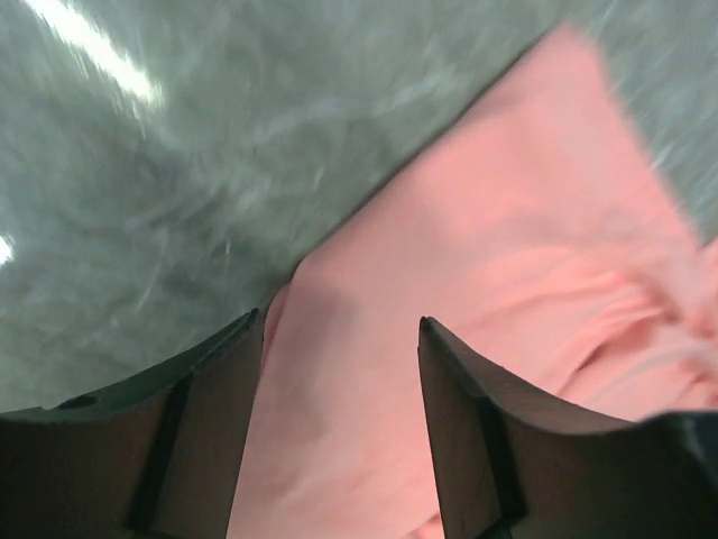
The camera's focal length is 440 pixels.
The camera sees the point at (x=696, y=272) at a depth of 42.3 cm.
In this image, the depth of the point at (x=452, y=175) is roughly 23.5 cm.
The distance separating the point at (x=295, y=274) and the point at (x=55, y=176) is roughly 9.8 cm.
